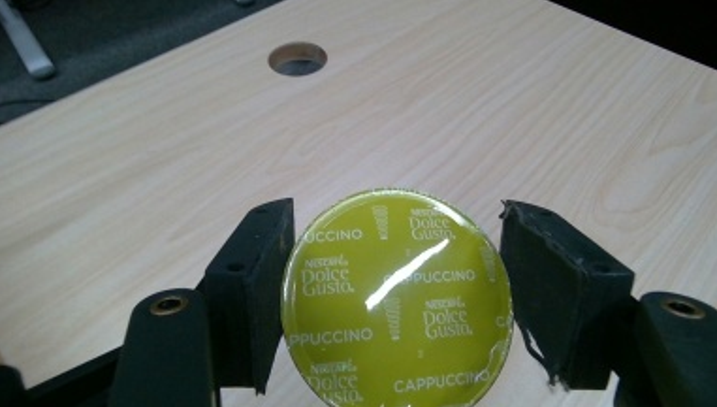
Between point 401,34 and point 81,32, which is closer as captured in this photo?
point 401,34

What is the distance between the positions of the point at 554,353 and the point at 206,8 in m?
1.939

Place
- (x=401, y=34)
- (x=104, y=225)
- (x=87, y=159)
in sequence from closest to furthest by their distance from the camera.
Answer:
(x=104, y=225) < (x=87, y=159) < (x=401, y=34)

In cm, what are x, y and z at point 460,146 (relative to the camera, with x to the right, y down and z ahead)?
(7.3, -4.1, 29.1)

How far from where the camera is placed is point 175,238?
0.243 metres

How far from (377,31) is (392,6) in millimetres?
48

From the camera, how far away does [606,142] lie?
29.6 cm

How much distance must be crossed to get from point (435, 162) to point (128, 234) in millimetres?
199

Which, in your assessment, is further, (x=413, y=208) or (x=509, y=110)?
(x=509, y=110)

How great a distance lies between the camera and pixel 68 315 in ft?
0.701

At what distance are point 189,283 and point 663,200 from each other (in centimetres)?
30.0

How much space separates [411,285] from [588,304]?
0.101 feet

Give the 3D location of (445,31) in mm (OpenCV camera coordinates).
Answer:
(81, -161, 384)

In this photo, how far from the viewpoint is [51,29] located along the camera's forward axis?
1.603 m

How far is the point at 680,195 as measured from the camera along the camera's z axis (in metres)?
0.267

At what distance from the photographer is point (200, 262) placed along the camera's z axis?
0.233 meters

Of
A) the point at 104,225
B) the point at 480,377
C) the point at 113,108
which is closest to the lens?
the point at 480,377

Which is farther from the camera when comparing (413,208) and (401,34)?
(401,34)

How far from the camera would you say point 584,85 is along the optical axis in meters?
0.336

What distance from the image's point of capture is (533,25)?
0.392m

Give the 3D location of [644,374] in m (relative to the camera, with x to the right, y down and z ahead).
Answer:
(0.046, 0.027, 0.064)

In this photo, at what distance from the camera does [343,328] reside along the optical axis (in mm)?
75

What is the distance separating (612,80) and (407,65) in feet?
0.571
